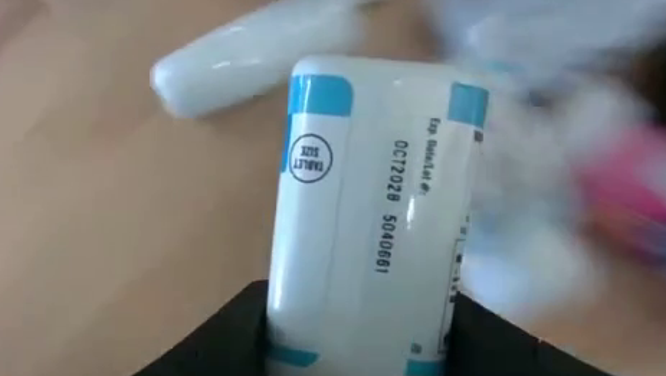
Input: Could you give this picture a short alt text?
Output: A white bottle with a blue-trimmed label is held in a dark gripper above a tan surface with blurry items behind it.
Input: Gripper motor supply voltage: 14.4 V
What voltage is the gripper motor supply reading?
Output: 14.4 V
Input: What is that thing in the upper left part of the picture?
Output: It is a blurry, white, rounded tube-like object lying on the tan surface.
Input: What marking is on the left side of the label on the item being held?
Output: A circle with "TABLET SIZE" printed inside
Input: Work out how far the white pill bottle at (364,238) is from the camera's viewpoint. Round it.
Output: 3 inches
